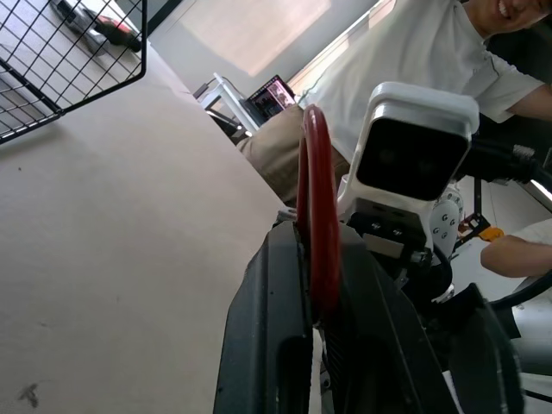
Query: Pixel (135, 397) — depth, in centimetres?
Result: 16.2 centimetres
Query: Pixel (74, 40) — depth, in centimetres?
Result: 37.7 centimetres
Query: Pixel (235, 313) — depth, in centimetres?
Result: 6.6 centimetres
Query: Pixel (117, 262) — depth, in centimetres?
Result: 21.5 centimetres
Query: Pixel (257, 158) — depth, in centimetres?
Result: 89.2 centimetres
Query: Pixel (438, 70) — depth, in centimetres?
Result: 89.8 centimetres
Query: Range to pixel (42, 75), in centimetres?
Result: 27.8 centimetres
